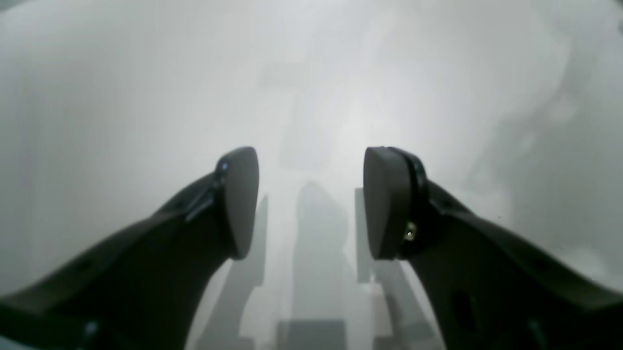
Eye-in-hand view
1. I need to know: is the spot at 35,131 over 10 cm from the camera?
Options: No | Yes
Yes
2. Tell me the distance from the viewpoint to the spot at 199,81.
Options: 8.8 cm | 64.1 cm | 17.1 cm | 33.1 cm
17.1 cm
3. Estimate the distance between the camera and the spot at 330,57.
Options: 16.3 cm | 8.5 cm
16.3 cm
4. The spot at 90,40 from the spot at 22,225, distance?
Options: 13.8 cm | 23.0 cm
13.8 cm
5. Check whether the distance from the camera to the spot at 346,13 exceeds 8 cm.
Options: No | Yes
Yes
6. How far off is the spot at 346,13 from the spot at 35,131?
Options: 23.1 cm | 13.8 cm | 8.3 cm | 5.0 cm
23.1 cm
